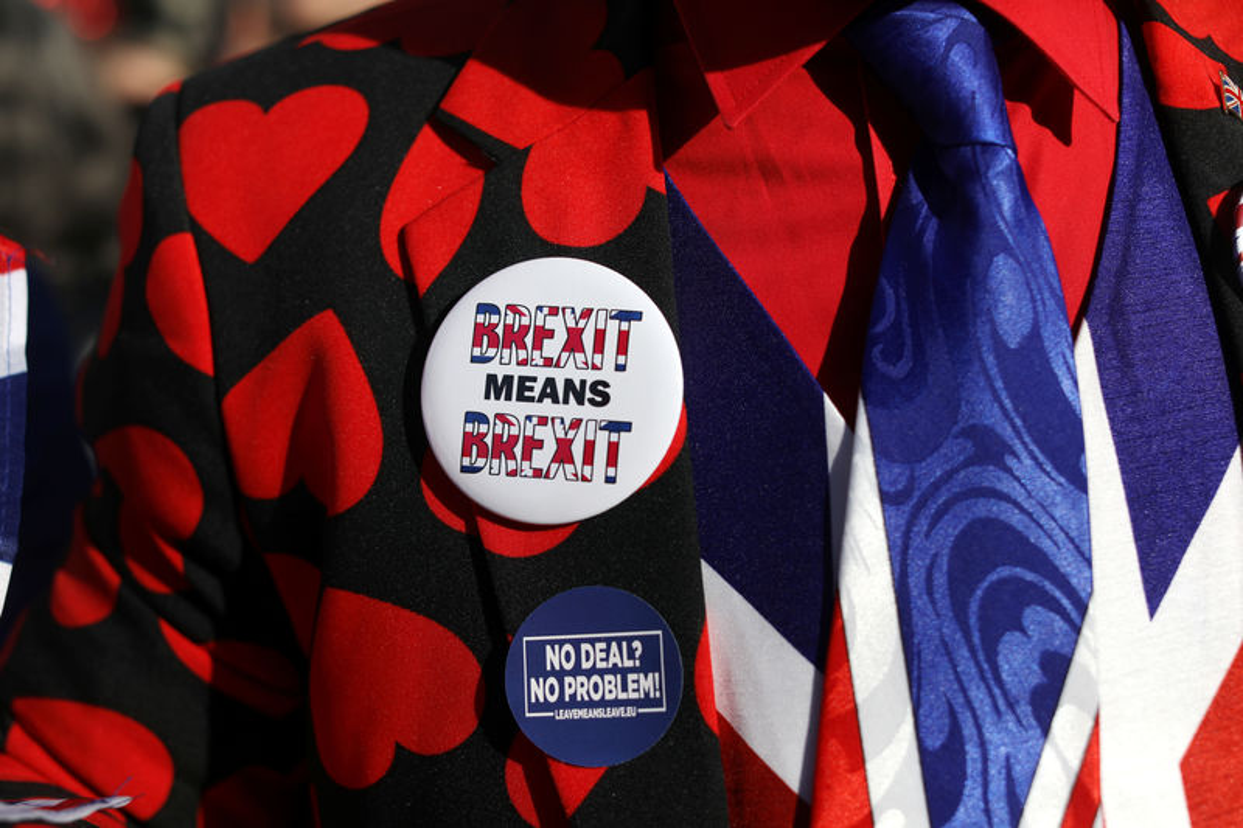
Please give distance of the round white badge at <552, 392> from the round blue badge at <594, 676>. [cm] About 8.3 centimetres
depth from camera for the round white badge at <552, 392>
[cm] About 58.3 centimetres
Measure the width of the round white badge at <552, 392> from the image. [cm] About 7.5 centimetres
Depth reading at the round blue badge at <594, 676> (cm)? About 57.0 centimetres
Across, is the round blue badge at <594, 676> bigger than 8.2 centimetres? Nope
